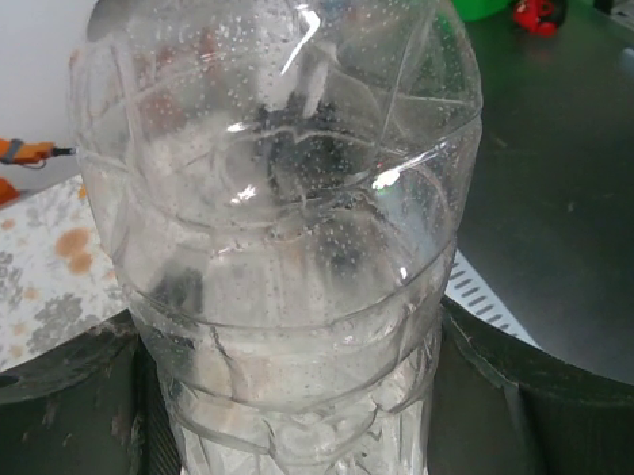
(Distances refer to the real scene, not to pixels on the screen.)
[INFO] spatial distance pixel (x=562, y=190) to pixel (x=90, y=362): 561 millimetres.
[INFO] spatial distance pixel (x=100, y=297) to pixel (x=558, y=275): 480 millimetres.
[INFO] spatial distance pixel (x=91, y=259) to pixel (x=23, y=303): 91 millimetres.
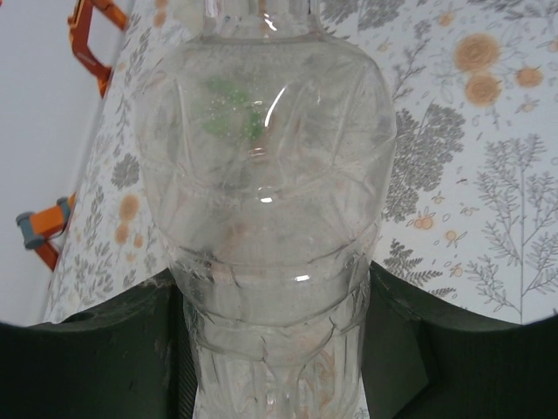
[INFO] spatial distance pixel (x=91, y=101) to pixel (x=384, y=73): 515 millimetres.
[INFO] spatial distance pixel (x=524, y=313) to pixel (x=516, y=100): 194 millimetres.
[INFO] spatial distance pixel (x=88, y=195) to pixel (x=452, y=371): 613 millimetres.
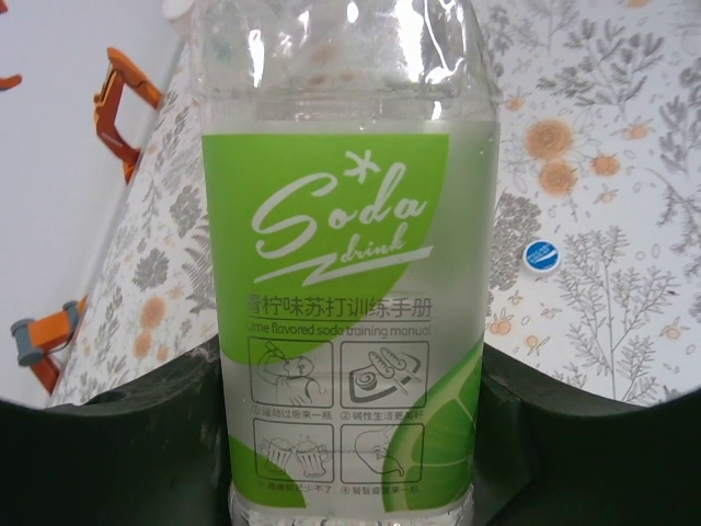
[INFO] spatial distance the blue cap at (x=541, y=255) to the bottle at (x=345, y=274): 324 millimetres.
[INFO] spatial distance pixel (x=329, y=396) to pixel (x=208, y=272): 471 millimetres.
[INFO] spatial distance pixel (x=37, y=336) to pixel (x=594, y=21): 760 millimetres.
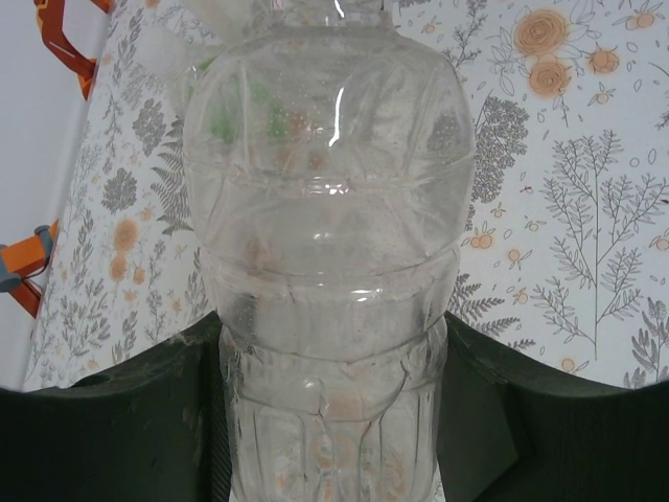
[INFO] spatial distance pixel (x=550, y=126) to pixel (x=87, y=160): 554 millimetres.
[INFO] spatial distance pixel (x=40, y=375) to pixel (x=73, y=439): 615 millimetres.
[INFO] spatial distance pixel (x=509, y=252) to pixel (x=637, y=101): 143 millimetres.
